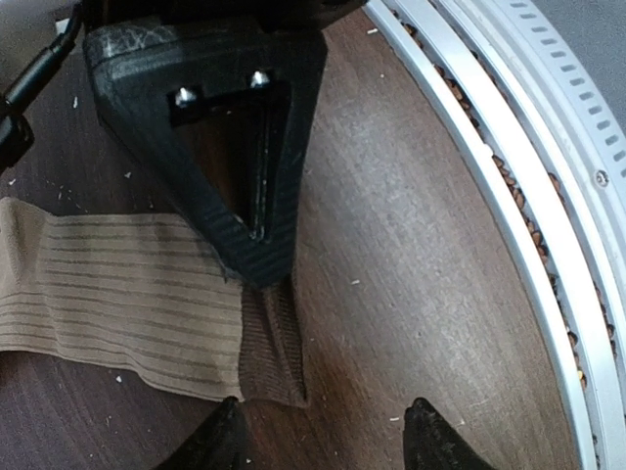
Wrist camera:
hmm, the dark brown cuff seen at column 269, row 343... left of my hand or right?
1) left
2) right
1)
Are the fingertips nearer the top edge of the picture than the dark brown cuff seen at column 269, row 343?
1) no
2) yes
1)
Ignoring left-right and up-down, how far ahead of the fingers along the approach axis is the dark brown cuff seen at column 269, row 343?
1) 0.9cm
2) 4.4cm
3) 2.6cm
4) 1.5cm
2)
